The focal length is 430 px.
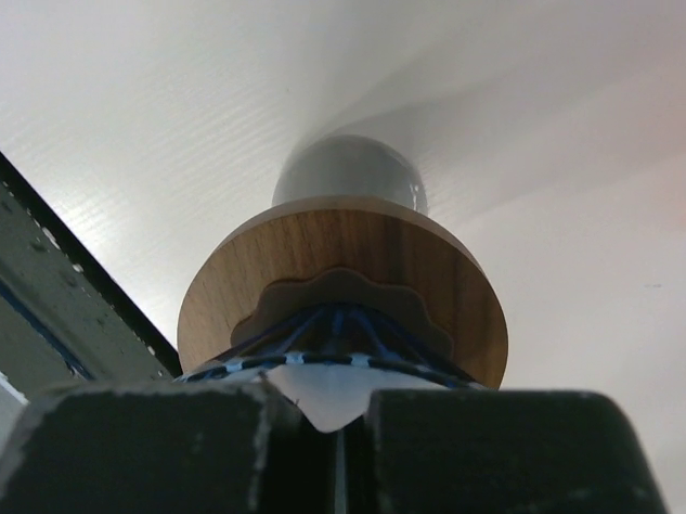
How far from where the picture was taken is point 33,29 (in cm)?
22.2

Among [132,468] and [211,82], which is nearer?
[132,468]

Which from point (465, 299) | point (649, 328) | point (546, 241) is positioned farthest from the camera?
point (649, 328)

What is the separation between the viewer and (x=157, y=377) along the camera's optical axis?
31.9 cm

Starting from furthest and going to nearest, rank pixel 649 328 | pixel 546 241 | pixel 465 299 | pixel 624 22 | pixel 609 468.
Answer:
pixel 649 328 → pixel 546 241 → pixel 624 22 → pixel 465 299 → pixel 609 468

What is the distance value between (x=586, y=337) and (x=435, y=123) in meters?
0.18

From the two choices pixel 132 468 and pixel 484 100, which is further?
pixel 484 100

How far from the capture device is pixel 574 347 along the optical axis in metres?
0.29

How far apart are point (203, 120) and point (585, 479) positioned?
0.812 feet

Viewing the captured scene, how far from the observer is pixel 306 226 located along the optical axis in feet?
0.36

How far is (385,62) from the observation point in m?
0.22

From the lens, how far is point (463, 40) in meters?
0.21

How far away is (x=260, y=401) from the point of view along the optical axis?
3.3cm

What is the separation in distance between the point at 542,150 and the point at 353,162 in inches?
4.19

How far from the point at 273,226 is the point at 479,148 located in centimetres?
16.6

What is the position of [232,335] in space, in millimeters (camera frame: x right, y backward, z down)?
(-32, -124, 23)

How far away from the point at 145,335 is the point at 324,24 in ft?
0.78

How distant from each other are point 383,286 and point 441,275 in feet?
0.05

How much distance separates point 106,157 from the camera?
0.25 meters

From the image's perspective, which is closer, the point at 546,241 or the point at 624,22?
the point at 624,22

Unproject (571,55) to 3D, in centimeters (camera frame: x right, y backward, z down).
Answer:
(11.8, -21.5, -10.3)

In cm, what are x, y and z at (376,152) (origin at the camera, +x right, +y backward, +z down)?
(1.9, -24.1, -5.9)

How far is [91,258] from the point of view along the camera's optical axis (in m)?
0.28
